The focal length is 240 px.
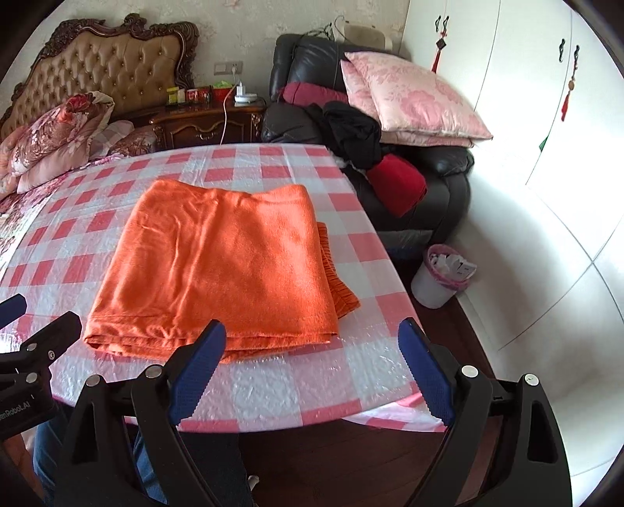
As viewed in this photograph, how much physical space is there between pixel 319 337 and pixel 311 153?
1.608 feet

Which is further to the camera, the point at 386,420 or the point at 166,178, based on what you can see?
the point at 166,178

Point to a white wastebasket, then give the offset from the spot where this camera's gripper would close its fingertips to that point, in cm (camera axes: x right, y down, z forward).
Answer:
(441, 280), offset (52.6, 5.0, 76.8)

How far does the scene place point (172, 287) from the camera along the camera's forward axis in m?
0.23

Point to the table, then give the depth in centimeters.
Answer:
(293, 386), 20.8 centimeters

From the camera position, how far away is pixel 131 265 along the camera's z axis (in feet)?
0.78

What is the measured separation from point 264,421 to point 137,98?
1.73 m

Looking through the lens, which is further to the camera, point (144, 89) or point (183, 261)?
point (144, 89)

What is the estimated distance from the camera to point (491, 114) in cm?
70.3

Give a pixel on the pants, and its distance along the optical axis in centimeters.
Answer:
(226, 261), 26.5 centimeters

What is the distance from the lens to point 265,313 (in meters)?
0.23

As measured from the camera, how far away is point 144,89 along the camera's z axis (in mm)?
915

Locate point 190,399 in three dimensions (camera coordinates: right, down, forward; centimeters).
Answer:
(-4.5, 5.1, 6.9)

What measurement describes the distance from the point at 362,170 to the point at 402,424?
29.21 inches

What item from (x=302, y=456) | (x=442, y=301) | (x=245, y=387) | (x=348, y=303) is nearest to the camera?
(x=245, y=387)

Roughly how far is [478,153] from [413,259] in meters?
0.62

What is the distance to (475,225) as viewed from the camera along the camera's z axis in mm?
934

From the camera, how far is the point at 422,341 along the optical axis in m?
0.09

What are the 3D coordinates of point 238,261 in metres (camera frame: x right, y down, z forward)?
(-0.087, 0.002, 0.267)

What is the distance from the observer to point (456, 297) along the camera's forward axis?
108.2 centimetres
